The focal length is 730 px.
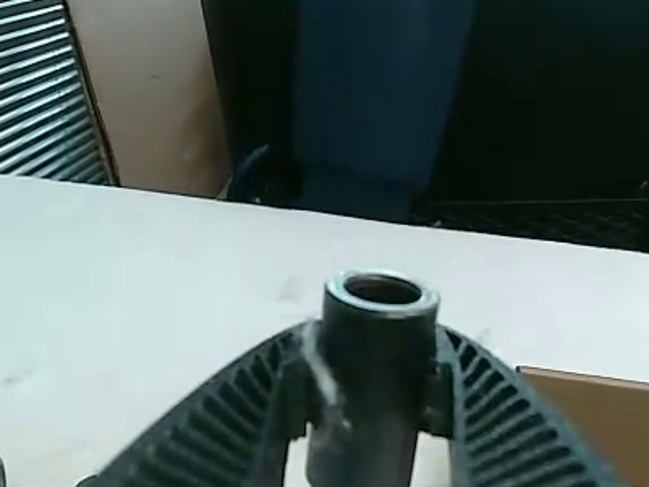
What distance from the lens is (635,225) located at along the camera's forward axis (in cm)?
75.2

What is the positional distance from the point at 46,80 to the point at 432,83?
857 millimetres

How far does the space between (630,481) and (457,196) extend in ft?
1.453

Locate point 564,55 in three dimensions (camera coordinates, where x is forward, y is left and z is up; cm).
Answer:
(58.6, -19.8, 15.6)

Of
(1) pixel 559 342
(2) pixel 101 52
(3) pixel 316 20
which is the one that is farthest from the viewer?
(2) pixel 101 52

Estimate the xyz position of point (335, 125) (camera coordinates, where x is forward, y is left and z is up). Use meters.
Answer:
(0.538, -0.008, 0.087)

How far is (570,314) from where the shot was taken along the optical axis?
407 millimetres

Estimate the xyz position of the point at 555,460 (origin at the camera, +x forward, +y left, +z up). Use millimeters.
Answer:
(95, -31, -29)

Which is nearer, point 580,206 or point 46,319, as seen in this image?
point 46,319

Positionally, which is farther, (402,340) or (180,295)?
(180,295)

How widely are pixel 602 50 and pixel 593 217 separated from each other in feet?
0.696

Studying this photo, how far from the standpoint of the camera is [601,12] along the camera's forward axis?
1.809 ft

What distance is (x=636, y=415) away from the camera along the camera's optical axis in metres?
0.272

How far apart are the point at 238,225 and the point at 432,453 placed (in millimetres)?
244

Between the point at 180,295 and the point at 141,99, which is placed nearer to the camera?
the point at 180,295

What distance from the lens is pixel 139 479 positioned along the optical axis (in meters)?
0.096

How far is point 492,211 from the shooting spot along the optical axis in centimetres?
72.5

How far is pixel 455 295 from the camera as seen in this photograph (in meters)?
0.426

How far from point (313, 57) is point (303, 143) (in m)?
0.065

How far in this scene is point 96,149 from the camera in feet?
4.367

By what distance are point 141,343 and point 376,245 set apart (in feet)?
0.542

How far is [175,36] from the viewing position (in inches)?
61.34

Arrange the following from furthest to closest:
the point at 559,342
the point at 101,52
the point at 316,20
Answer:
the point at 101,52 → the point at 316,20 → the point at 559,342
